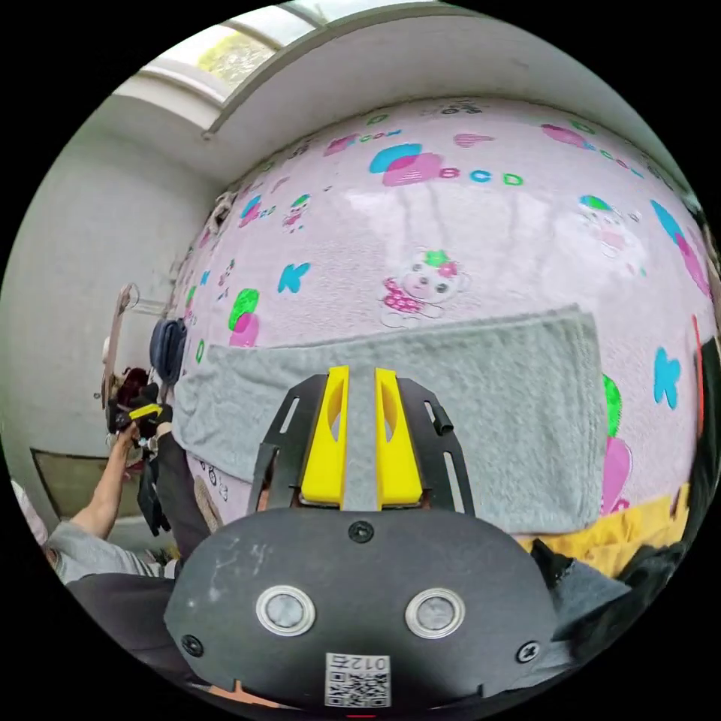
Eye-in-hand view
From the lens, the spot at pixel (516, 514) is about fourteen centimetres away.
The spot at pixel (245, 349) is at a depth of thirty-seven centimetres.
The range from the camera to the spot at pixel (470, 275) is twenty centimetres.
In this image, the depth of the spot at pixel (535, 376) is roughly fifteen centimetres.
The straight-line distance between the spot at pixel (345, 209) and the spot at pixel (516, 514) is forty-nine centimetres.
